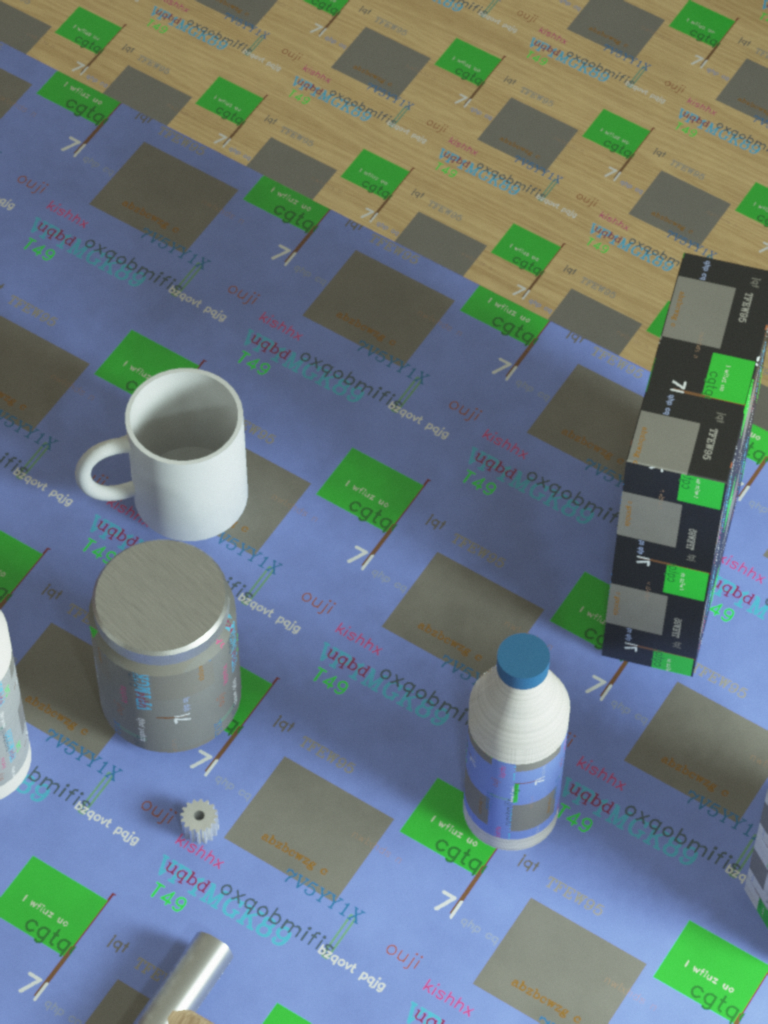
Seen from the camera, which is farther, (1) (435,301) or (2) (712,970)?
(1) (435,301)

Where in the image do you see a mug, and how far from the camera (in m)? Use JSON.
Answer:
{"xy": [179, 432], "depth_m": 2.021}

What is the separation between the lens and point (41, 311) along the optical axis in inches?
82.76

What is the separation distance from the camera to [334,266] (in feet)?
6.970

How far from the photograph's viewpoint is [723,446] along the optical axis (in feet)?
5.818

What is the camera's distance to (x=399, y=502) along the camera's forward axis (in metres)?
2.018

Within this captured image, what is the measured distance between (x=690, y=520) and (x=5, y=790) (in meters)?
0.456

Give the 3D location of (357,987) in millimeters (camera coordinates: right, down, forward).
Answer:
(-16, 284, 1829)

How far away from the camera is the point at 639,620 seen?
1.907 metres

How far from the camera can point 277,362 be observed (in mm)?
2080

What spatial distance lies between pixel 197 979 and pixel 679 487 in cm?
40.5

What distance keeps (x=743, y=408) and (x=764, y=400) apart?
4.053 feet

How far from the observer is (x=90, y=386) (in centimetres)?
206.8

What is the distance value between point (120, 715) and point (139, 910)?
0.398 ft

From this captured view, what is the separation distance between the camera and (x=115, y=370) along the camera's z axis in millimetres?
2075

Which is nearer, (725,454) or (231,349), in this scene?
(725,454)

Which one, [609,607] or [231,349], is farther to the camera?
[231,349]

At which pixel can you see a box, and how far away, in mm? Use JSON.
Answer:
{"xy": [687, 464], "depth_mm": 1766}

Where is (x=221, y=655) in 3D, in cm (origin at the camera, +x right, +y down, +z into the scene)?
(-9.8, 8.6, 184.5)
